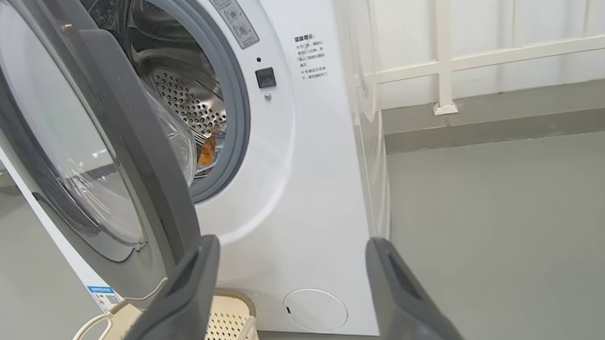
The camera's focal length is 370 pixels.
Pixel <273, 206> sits 499 mm from the camera.
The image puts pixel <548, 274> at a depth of 646 mm.
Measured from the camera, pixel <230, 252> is 551 mm away.
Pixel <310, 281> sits 545 mm from the camera.
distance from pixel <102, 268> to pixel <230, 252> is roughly 180 mm
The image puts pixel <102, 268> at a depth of 493 mm.
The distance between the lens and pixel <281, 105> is 442 mm.
